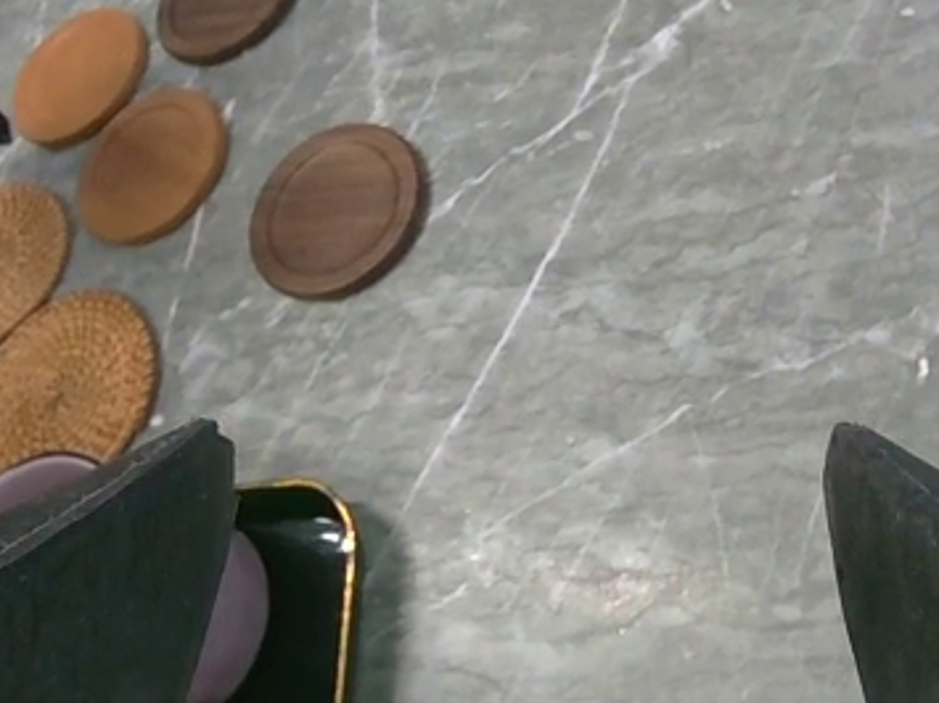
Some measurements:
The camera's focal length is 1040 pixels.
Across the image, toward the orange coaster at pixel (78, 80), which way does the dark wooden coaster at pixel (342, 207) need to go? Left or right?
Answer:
left
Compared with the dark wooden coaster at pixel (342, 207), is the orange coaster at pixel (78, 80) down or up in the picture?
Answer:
up
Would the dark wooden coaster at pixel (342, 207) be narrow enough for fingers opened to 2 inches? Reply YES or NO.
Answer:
NO
